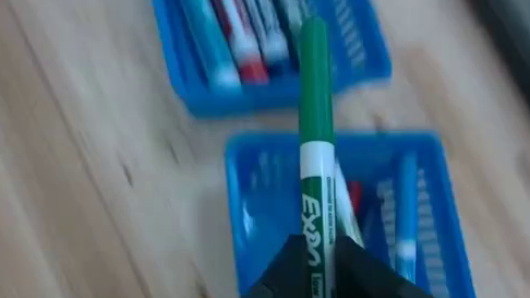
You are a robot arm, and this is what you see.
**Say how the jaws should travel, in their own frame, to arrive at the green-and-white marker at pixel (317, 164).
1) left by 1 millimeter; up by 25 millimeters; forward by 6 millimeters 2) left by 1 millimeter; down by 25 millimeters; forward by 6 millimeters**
1

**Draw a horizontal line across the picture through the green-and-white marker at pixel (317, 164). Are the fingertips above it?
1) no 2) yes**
1

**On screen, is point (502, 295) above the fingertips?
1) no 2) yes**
1

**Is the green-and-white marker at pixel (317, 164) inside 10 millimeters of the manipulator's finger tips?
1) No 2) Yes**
1

